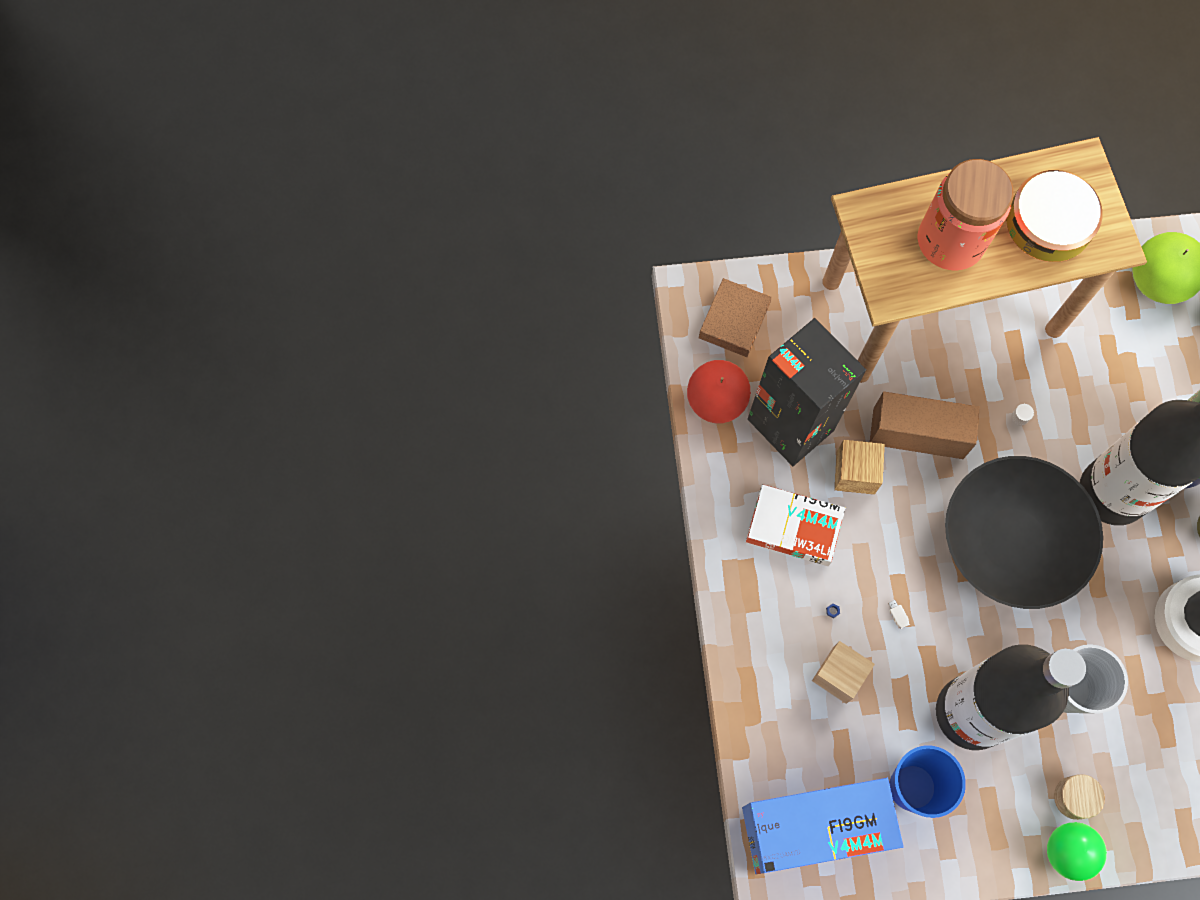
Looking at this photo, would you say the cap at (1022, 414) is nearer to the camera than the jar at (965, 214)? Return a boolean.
False

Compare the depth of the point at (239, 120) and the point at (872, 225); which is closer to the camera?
point at (872, 225)

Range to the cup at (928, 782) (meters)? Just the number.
1.44

